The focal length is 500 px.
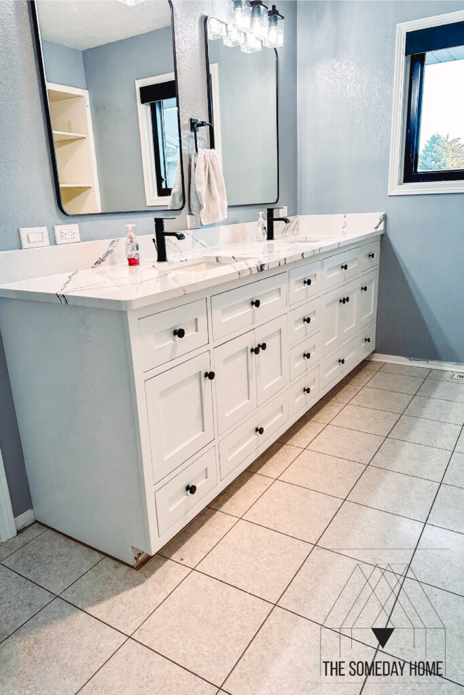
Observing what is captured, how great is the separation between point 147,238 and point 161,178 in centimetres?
29

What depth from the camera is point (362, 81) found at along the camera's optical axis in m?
3.14

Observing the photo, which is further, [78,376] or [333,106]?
[333,106]

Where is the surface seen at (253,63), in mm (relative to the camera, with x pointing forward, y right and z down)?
(2871, 122, -1647)

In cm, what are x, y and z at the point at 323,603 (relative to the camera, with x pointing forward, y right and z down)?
(147, 27, 76)

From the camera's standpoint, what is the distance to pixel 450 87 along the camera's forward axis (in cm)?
296

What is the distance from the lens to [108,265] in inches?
81.5

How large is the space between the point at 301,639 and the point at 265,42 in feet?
9.83

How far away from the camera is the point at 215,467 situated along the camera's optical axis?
1.85 m

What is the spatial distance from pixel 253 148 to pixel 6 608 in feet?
8.48

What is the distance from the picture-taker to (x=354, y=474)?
2.13m

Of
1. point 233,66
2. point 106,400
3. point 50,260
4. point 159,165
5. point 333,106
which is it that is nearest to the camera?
point 106,400

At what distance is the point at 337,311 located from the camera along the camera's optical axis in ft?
9.28

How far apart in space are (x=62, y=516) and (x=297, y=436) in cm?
119

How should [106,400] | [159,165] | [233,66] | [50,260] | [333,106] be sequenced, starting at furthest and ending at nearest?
[333,106], [233,66], [159,165], [50,260], [106,400]

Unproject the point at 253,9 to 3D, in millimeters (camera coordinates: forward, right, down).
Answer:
(2730, 116, -1862)

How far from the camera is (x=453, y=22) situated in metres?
2.80

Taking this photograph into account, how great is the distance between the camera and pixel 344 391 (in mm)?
3045

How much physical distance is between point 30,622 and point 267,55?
10.1 ft

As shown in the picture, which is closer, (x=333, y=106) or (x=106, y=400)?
(x=106, y=400)

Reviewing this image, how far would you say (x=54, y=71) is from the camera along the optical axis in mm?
1774

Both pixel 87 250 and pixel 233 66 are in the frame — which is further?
pixel 233 66

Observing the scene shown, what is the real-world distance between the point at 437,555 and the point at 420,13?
9.65ft
